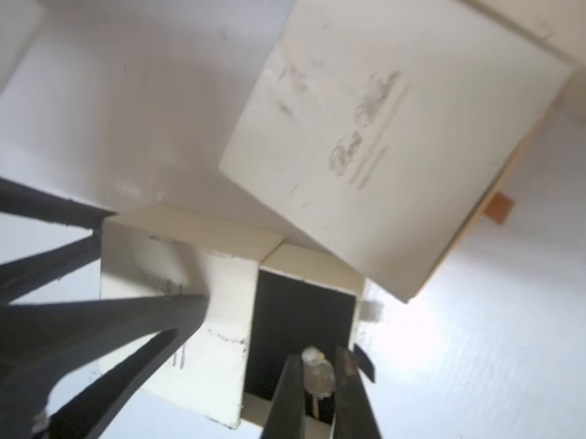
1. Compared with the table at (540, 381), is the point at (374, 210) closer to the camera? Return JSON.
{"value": true}
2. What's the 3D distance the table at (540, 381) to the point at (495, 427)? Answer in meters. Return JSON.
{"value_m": 0.030}
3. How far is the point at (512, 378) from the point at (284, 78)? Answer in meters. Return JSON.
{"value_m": 0.158}
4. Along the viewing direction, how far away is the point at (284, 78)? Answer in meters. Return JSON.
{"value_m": 0.112}
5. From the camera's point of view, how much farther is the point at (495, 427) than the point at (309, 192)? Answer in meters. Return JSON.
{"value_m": 0.034}
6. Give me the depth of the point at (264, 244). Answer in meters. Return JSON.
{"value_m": 0.149}
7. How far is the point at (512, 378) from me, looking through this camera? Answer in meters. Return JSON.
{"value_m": 0.144}
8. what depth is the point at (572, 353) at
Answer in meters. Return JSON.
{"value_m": 0.135}
